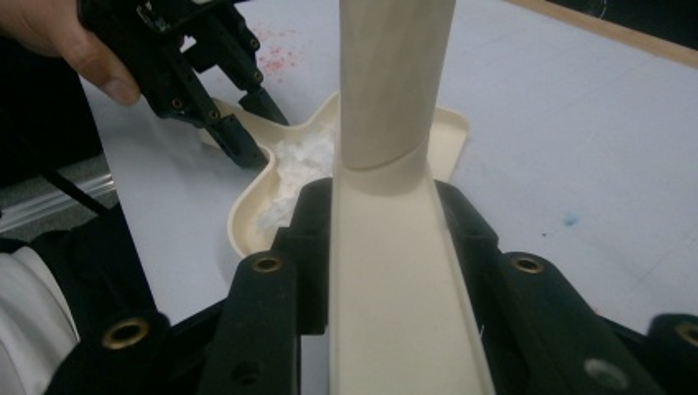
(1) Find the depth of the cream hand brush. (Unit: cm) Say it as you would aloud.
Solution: eight centimetres
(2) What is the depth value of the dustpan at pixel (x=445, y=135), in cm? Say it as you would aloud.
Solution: twenty-eight centimetres
